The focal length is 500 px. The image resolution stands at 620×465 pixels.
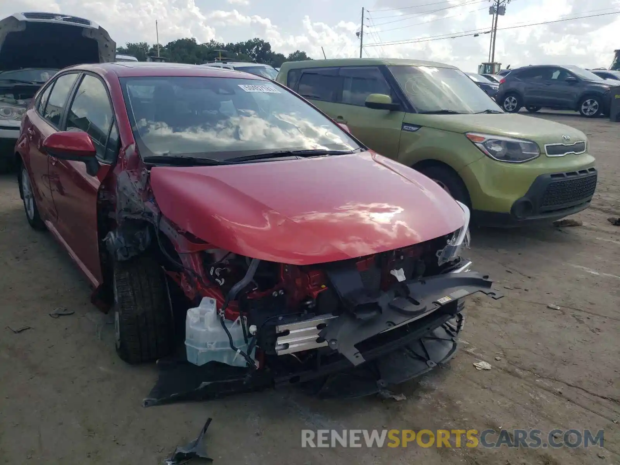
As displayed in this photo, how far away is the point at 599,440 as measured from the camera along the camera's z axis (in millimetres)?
2516

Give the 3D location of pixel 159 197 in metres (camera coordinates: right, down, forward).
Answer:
(-0.79, -0.18, 2.62)

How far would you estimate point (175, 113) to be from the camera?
3.21 m

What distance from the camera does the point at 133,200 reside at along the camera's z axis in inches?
112

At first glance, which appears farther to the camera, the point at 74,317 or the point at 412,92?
the point at 412,92

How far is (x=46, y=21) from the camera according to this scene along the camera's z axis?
763cm

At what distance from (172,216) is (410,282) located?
1.28m

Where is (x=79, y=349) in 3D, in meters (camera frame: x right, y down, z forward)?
(-1.46, 0.74, 3.15)

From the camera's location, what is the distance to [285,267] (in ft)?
7.98

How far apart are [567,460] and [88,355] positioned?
2709mm

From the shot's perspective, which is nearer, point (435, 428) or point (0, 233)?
point (435, 428)

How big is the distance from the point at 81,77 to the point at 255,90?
1370 millimetres

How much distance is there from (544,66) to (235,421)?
1762 centimetres

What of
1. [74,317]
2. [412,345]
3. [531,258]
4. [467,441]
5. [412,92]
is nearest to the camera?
[467,441]

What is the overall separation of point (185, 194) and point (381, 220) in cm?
101

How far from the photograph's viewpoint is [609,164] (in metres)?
9.27

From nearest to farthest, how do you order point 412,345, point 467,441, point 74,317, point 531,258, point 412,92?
point 467,441 < point 412,345 < point 74,317 < point 531,258 < point 412,92

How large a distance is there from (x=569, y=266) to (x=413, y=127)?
2.12 meters

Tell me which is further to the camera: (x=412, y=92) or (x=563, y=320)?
(x=412, y=92)

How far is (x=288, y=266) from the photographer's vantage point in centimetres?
242

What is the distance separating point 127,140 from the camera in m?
2.96

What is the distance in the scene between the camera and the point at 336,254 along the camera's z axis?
7.52ft

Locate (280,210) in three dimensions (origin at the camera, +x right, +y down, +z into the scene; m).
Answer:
(-0.14, -0.11, 2.47)
